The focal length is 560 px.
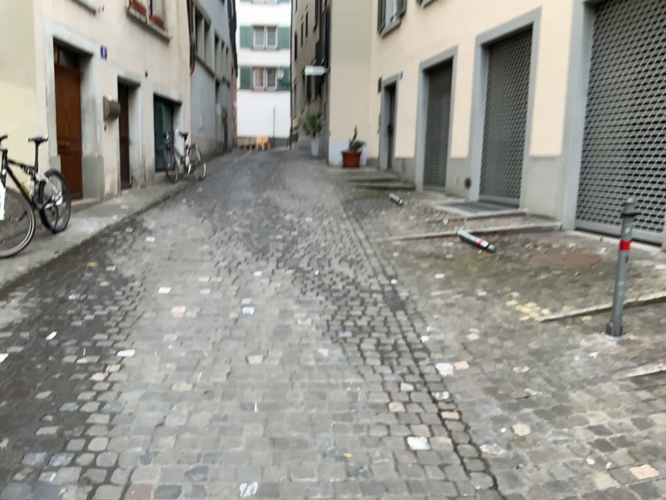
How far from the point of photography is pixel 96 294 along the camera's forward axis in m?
4.20

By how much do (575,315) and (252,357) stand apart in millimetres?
2190

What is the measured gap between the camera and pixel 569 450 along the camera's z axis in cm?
241

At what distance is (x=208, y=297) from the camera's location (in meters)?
4.19

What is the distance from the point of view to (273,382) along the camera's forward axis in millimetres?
2938

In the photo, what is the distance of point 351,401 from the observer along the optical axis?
279 cm

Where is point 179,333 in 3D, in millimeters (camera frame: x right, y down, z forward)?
(-931, 522, 3512)

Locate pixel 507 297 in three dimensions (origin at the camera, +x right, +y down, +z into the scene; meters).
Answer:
(1.36, 0.35, 4.23)

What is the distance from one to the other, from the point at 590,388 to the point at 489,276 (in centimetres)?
192

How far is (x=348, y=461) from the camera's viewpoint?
2316 millimetres

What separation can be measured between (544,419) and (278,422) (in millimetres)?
1254

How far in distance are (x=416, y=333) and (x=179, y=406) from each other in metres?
1.64

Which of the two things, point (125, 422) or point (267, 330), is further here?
point (267, 330)

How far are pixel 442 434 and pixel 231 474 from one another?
96 cm

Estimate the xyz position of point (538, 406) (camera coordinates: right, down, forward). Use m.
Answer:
(1.04, 0.77, 2.76)

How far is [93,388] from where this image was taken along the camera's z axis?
281cm

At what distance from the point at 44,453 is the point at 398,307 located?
2.54 metres

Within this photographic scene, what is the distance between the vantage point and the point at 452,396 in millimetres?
2873

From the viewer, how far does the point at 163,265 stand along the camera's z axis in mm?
4992
